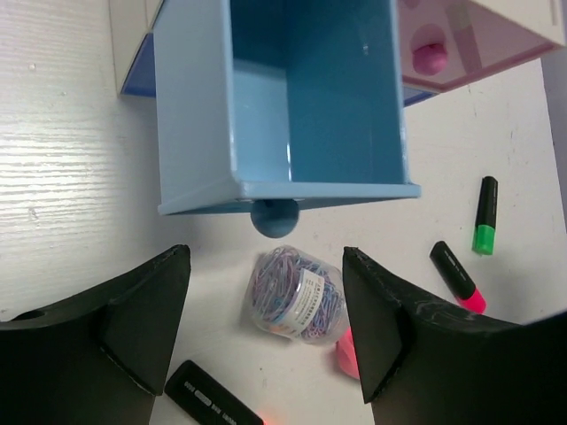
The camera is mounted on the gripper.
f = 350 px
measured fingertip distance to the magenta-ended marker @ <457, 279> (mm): 324
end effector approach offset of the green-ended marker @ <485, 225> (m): 0.19
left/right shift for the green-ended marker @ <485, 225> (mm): 267 to the right
